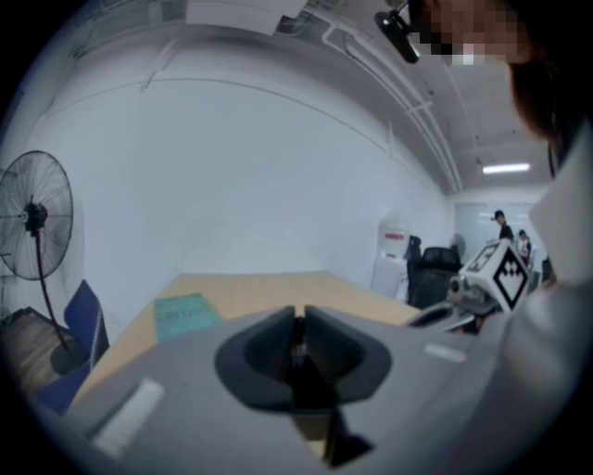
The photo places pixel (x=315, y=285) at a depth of 738 mm.
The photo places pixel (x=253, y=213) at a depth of 830 mm.
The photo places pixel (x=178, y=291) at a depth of 453 mm.
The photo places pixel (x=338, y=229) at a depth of 1123 mm.
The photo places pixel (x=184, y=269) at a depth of 674 mm.
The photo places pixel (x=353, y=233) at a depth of 1202 mm.
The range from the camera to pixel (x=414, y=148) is 1915 mm.
